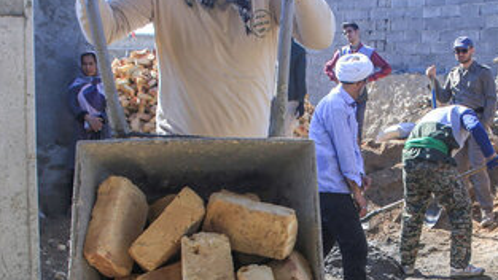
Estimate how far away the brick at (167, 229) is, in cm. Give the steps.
Opposite edges: (199, 196), (138, 266)
Physical size ~ 29.0 cm
Size in pixels = sqrt((199 - 138)**2 + (266 - 196)**2) = 93 px
Focal length ~ 820 px
Depth = focal length * physical size / size in pixels = 820 * 29.0 / 93 = 255.7 cm
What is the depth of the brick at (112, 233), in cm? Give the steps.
Opposite edges: (129, 179), (104, 276)
Physical size ~ 30.2 cm
Size in pixels = sqrt((129 - 104)**2 + (276 - 179)**2) = 100 px
Depth = focal length * physical size / size in pixels = 820 * 30.2 / 100 = 247.6 cm
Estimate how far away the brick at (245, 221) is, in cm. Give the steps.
Opposite edges: (205, 214), (297, 237)
Physical size ~ 29.6 cm
Size in pixels = sqrt((297 - 205)**2 + (237 - 214)**2) = 95 px
Depth = focal length * physical size / size in pixels = 820 * 29.6 / 95 = 255.5 cm
